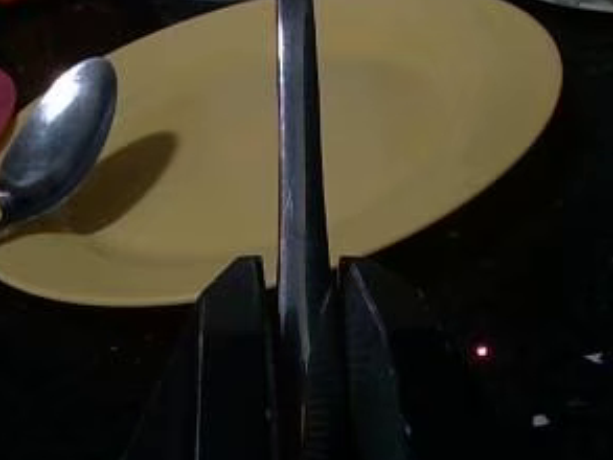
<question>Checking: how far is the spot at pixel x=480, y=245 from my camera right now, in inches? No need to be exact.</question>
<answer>9 inches.</answer>
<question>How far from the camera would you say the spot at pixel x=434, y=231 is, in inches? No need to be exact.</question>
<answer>10 inches.</answer>
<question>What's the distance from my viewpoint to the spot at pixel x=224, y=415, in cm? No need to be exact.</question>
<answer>7 centimeters.</answer>
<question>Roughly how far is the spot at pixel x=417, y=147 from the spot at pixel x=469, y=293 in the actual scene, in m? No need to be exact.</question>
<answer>0.07 meters.</answer>
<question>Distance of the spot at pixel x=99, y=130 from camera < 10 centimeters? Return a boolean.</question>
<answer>False</answer>
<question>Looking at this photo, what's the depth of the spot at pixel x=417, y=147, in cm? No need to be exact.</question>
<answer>28 centimeters.</answer>
